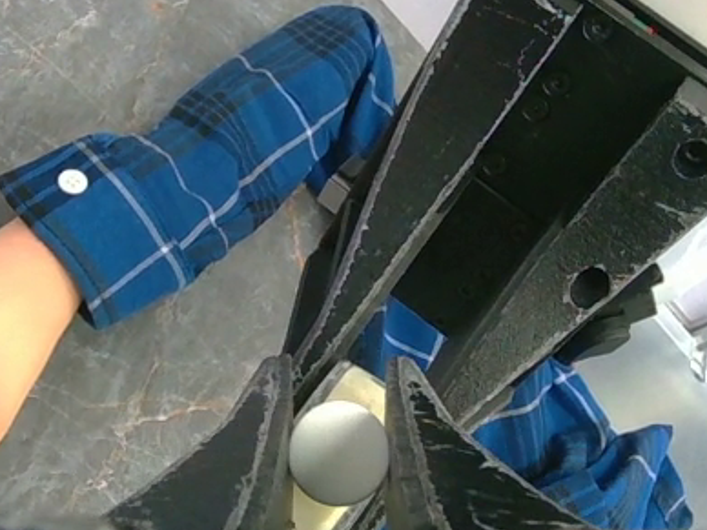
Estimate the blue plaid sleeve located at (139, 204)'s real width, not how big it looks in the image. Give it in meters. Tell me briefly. Close to 0.084 metres.
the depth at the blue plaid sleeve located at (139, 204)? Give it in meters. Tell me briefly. About 0.368 metres from the camera.
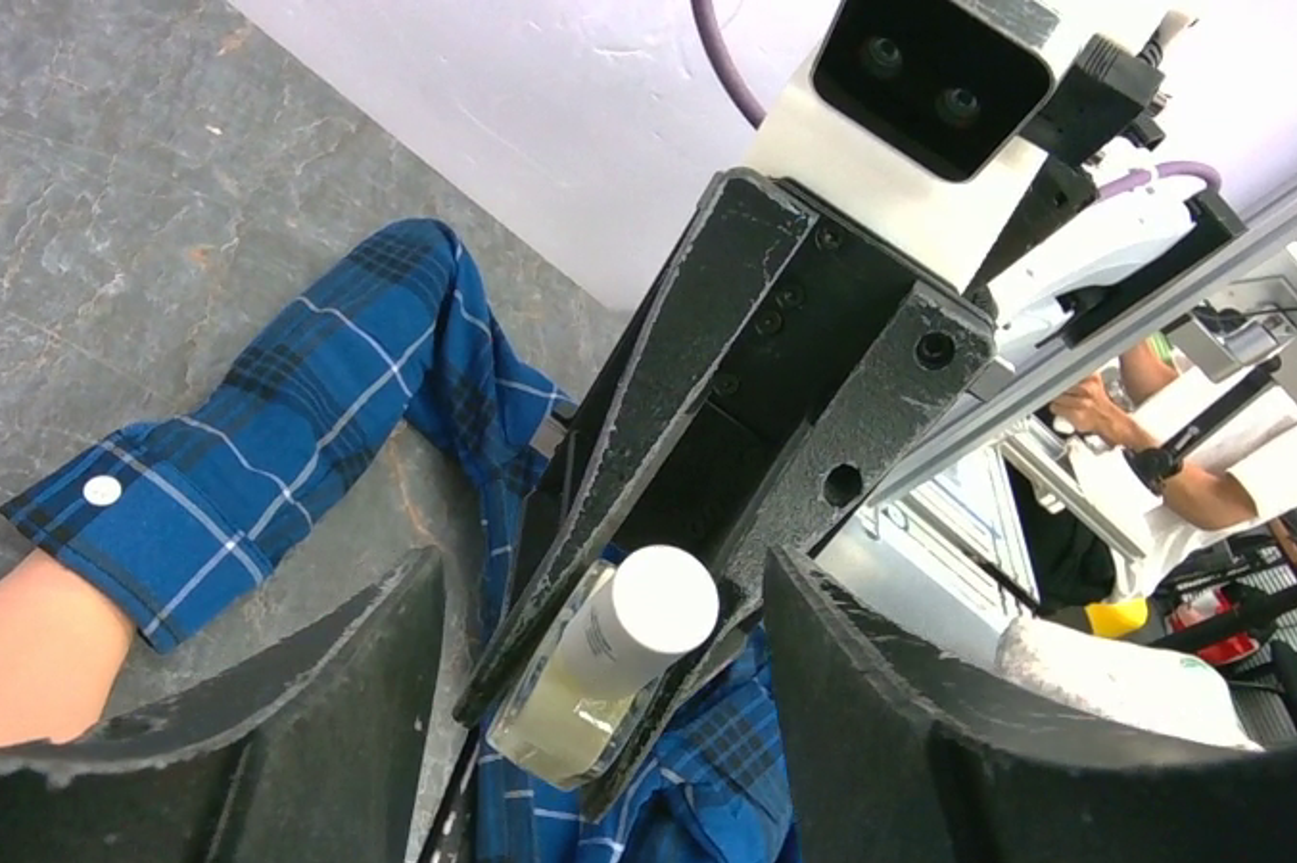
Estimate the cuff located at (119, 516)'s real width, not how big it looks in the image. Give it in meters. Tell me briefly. Close to 0.051 metres.
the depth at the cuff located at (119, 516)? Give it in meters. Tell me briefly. About 0.317 metres from the camera.
